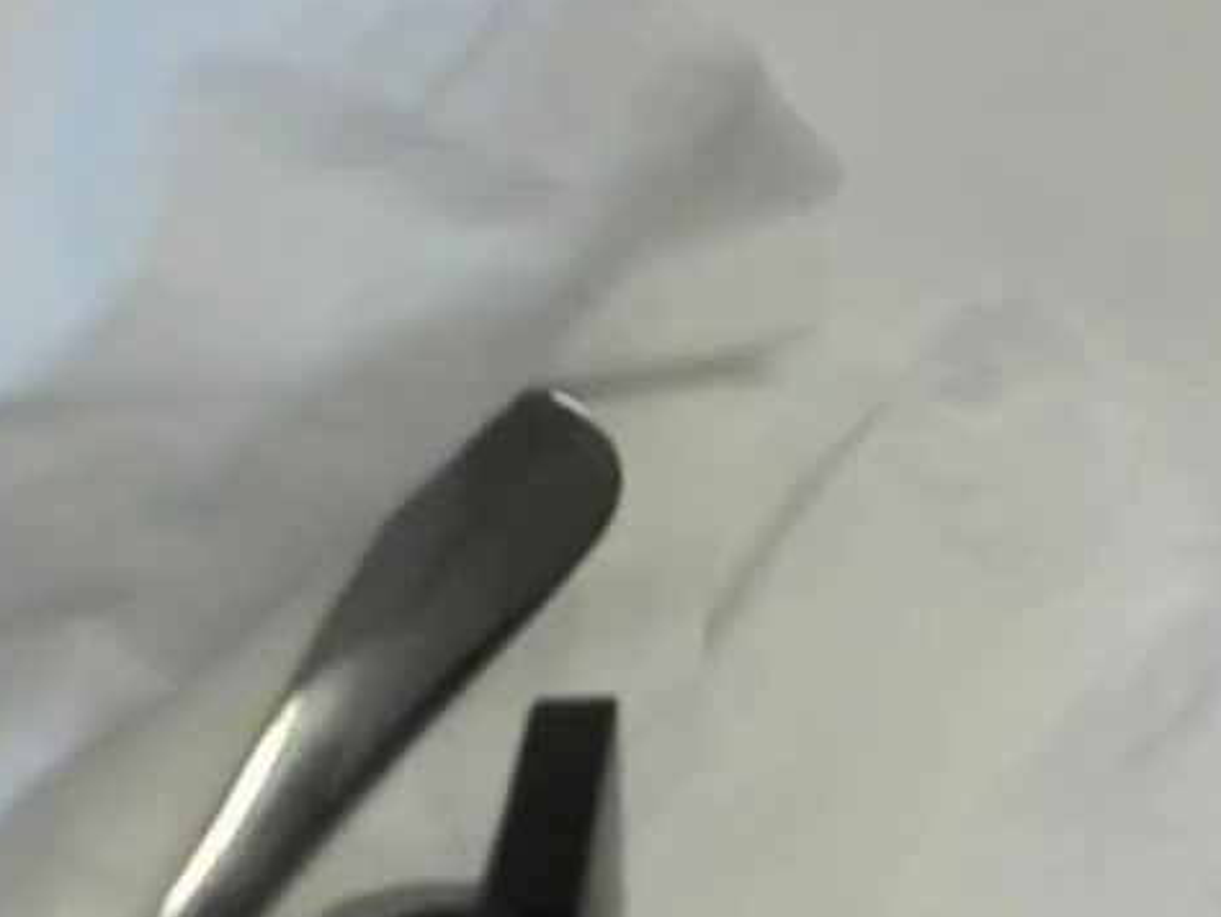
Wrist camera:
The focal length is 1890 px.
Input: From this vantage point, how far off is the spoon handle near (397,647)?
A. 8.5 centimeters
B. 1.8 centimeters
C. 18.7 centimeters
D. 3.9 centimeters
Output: C.
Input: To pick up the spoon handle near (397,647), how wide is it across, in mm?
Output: 15 millimeters.
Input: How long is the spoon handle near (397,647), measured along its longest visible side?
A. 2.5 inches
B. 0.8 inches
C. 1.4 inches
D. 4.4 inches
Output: A.
